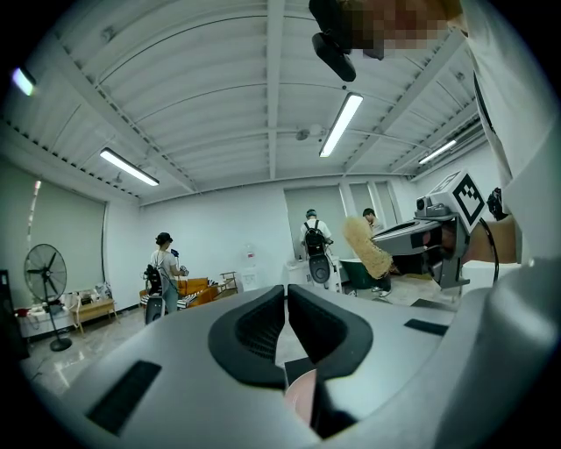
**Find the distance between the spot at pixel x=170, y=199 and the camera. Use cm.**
~266 cm.

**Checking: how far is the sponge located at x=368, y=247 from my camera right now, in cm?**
~15 cm.

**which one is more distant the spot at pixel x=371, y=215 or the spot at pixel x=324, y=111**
The spot at pixel x=371, y=215.

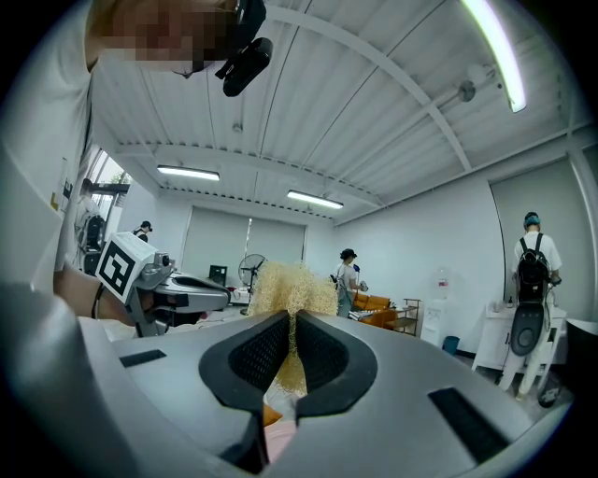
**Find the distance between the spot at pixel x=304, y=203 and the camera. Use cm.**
~344 cm.

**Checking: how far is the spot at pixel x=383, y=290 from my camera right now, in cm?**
~254 cm.

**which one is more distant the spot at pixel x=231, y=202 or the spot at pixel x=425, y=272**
The spot at pixel x=231, y=202.

